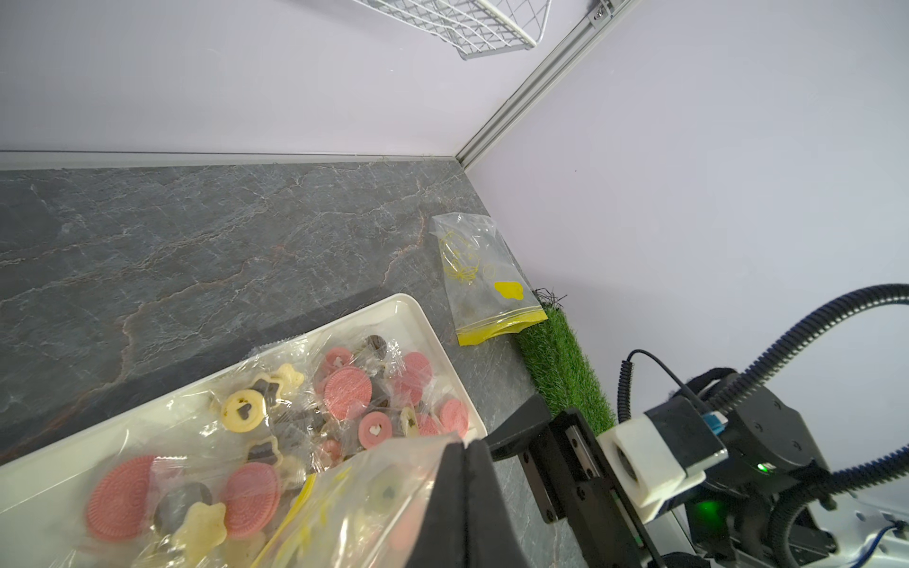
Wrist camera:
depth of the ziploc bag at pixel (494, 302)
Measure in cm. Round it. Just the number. 49
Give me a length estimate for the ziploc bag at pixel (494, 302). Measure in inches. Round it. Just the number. 8
